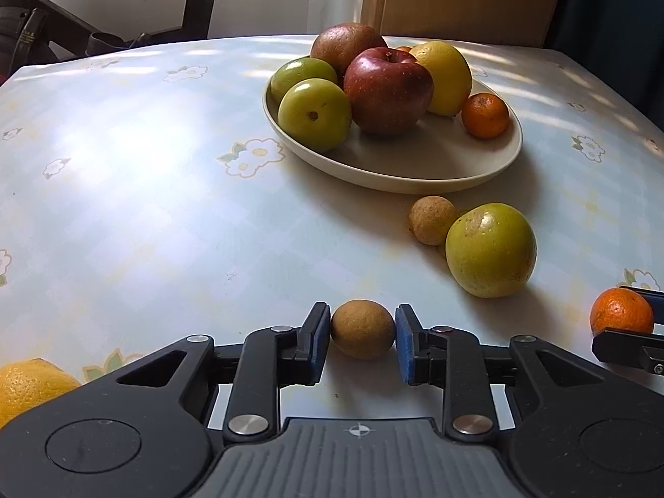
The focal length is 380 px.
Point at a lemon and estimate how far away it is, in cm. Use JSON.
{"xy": [448, 67], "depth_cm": 27.2}
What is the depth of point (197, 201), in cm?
21.5
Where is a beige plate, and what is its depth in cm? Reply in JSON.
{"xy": [436, 158], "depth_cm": 26.6}
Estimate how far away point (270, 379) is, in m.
0.077
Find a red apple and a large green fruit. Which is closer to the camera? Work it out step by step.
Red apple: at (388, 87), depth ≈ 22.7 cm
Large green fruit: at (490, 243), depth ≈ 16.6 cm
Compare the depths: 16.6 < 22.7
Closer to the camera: large green fruit
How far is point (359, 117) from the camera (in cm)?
24.2
